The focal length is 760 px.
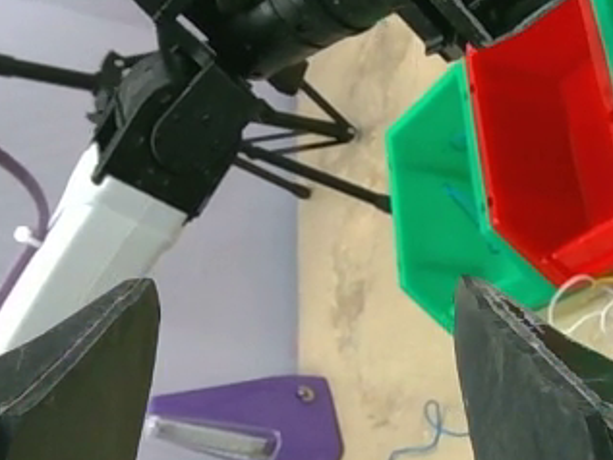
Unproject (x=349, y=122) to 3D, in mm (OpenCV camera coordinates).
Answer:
(51, -130, 917)

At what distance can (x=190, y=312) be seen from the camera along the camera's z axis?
3.285 ft

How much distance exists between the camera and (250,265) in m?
1.054

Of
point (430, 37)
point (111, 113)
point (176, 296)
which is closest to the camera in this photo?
point (430, 37)

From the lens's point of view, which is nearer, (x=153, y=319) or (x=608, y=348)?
(x=153, y=319)

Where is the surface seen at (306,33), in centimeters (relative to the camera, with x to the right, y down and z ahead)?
(0.0, -9.3, 35.9)

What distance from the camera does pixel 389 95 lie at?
0.832 m

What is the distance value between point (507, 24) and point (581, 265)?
20.3cm

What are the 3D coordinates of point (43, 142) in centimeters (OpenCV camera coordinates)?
(-34.6, -11.6, 99.7)

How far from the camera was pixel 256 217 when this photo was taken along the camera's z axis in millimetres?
1081

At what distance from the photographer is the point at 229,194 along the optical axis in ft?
3.529

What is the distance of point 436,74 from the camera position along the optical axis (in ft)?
2.433

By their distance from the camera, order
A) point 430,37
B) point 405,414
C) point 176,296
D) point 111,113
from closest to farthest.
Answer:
point 430,37, point 111,113, point 405,414, point 176,296

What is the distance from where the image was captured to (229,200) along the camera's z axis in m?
1.072

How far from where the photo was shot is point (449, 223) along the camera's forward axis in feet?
2.071

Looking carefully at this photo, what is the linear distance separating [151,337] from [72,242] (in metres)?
0.257

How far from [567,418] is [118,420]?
0.069 meters

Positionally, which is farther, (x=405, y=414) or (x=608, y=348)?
(x=405, y=414)

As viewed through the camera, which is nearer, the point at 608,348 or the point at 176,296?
the point at 608,348

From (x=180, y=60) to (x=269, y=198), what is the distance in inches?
28.99

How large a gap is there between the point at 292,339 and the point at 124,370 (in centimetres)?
92.5

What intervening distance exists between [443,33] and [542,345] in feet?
0.825

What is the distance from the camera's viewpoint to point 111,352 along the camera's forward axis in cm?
11.6
